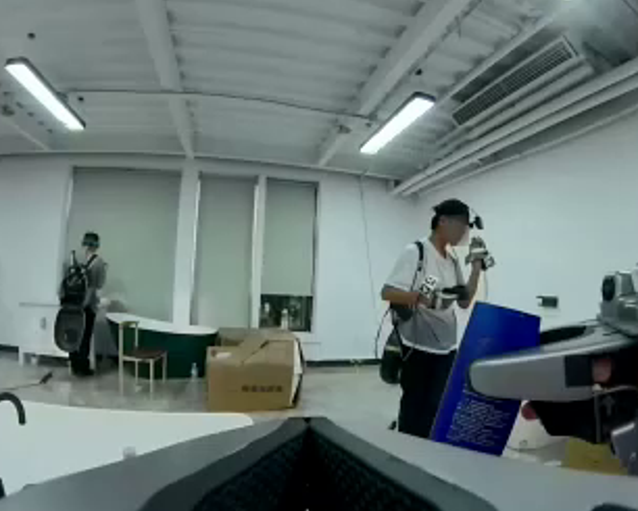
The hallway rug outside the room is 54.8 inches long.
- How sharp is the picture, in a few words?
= Somewhat soft and blurry
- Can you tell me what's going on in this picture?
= Two people wearing caps stand in a white-walled room with tables, a chair and a large cardboard box, while gripper-like equipment shows in the foreground.
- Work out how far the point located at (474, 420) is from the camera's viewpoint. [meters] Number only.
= 0.18
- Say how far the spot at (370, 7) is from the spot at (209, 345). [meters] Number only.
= 3.49
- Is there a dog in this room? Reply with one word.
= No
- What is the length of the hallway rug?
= The hallway rug is 54.8 inches long.
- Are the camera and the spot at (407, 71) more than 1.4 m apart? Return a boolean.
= True
